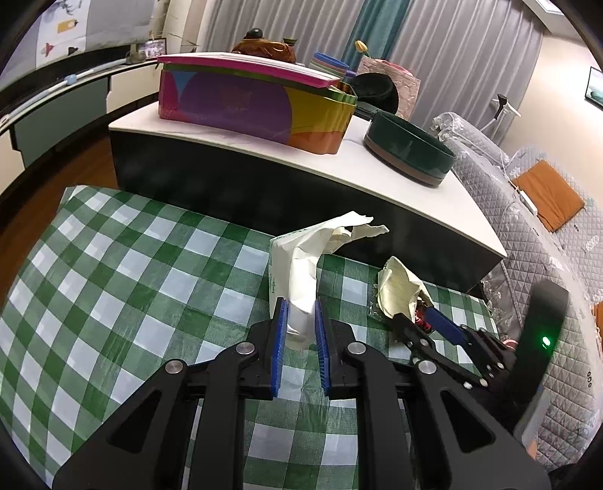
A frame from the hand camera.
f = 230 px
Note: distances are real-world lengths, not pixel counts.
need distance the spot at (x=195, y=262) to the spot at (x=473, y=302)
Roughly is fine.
41 cm
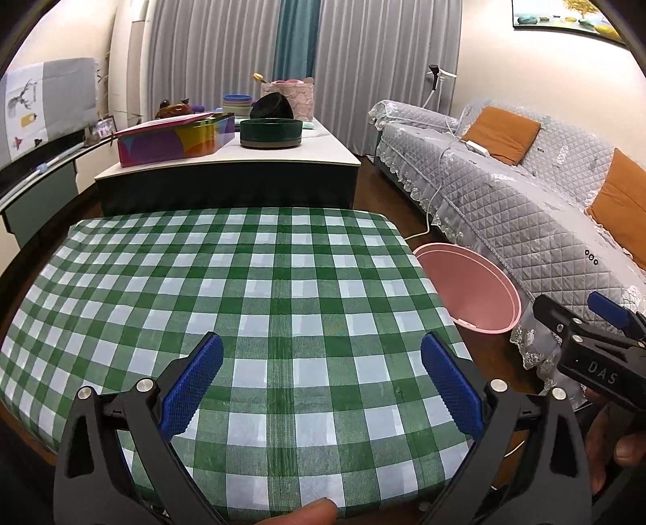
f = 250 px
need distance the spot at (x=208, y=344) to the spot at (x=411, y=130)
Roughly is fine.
161 cm
